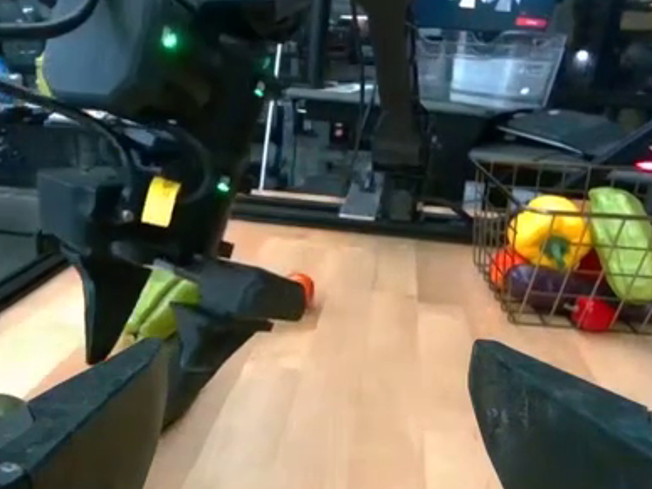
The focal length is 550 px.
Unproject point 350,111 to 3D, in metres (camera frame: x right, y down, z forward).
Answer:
(0.049, -0.287, 1.206)

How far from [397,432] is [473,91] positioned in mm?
965

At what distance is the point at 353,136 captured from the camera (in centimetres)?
123.6

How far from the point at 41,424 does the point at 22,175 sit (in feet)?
13.09

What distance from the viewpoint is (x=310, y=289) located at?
538 millimetres

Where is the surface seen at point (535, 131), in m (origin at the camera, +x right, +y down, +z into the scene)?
(0.422, -0.228, 1.158)

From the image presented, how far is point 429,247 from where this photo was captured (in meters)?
0.74

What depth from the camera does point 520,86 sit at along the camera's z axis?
3.832 ft

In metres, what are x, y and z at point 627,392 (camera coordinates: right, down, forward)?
(0.239, 0.118, 0.450)

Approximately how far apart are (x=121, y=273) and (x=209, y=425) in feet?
0.39

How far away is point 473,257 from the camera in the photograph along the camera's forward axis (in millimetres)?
716

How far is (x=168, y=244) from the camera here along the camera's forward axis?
11.56 inches

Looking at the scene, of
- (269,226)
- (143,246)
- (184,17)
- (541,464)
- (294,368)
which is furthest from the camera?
(269,226)

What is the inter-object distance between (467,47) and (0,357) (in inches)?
42.06

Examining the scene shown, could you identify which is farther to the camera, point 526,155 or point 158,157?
point 526,155

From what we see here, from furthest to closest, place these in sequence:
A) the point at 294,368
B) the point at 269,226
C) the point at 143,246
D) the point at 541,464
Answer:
the point at 269,226 > the point at 294,368 > the point at 143,246 > the point at 541,464

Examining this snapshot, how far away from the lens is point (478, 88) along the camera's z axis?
118.5 centimetres

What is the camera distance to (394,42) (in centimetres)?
59.1

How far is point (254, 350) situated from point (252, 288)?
215 mm

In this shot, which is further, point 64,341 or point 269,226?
point 269,226

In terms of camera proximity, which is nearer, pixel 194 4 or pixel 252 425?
pixel 194 4

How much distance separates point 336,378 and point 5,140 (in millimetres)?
3736

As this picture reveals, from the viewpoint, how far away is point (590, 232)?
1.860 feet
